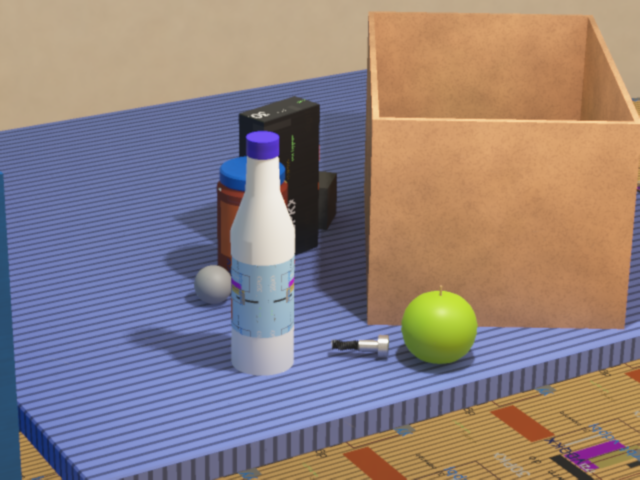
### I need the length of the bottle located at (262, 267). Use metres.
0.24 m.

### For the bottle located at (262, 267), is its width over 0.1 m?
No.

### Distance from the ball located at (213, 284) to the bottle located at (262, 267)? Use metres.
0.18 m.

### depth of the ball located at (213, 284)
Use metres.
1.83 m.

